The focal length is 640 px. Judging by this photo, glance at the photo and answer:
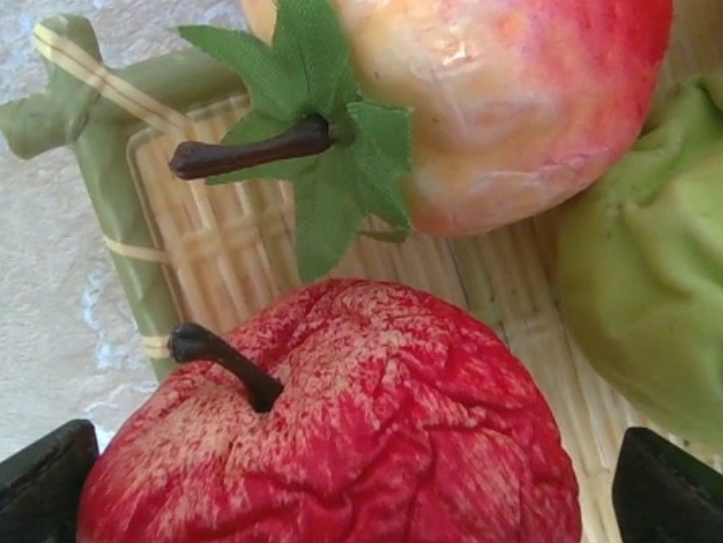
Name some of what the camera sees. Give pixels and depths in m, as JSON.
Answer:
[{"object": "bamboo tray", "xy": [203, 238], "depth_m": 0.114}, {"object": "red apple", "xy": [327, 425], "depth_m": 0.071}]

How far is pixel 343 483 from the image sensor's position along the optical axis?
2.64 inches

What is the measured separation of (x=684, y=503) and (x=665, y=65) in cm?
8.3

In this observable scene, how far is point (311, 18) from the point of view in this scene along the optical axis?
2.74 inches

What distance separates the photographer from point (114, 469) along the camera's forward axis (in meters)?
0.08

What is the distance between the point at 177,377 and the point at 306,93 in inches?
1.61

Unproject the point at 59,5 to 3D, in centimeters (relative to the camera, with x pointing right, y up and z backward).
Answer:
(-6.1, 5.3, -12.4)

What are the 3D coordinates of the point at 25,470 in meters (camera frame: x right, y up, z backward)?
(-0.040, -0.024, -0.077)

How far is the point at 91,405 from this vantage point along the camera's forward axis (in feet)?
0.43

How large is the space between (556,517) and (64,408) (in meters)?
0.10

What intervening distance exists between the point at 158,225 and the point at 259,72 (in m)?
0.04

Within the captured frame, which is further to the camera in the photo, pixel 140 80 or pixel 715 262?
pixel 140 80

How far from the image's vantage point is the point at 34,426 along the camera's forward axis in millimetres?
131

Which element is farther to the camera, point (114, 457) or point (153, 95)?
point (153, 95)

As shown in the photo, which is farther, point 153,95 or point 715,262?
point 153,95

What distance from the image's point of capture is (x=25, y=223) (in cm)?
12.8

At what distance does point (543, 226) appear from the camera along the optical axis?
12.6 cm

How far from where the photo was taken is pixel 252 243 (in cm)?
11.8
